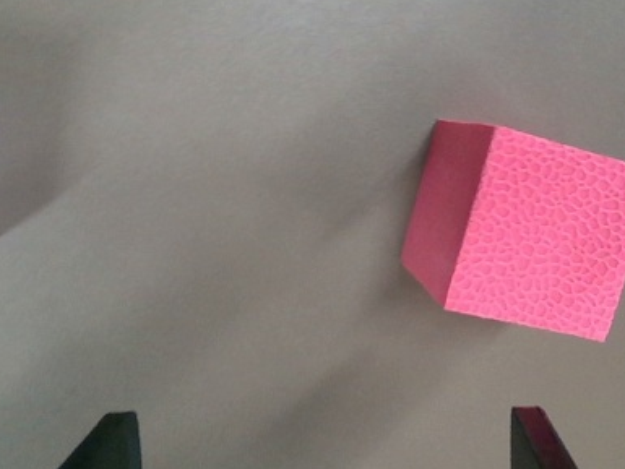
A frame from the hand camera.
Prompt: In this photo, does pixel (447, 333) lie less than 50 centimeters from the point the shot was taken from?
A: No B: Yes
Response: B

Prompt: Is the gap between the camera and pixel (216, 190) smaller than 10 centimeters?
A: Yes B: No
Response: B

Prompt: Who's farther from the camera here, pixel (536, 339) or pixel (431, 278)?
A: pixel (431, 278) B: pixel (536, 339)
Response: B

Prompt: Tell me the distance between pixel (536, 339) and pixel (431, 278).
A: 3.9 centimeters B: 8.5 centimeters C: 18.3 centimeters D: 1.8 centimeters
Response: B

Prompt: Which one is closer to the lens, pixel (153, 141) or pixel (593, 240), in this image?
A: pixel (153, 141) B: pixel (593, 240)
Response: B

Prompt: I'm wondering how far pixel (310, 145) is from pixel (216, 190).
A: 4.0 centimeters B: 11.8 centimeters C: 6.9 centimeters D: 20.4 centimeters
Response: A

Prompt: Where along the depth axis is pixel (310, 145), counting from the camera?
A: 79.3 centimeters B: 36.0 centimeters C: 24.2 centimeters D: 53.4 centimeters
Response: C

